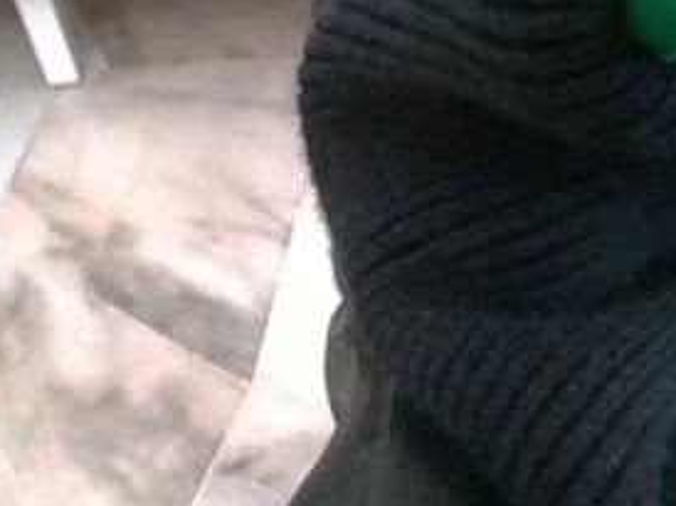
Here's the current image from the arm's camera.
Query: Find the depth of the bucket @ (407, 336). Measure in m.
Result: I can't answer that: there isn't a bucket in the photo.
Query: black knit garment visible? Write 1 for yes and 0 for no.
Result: 1
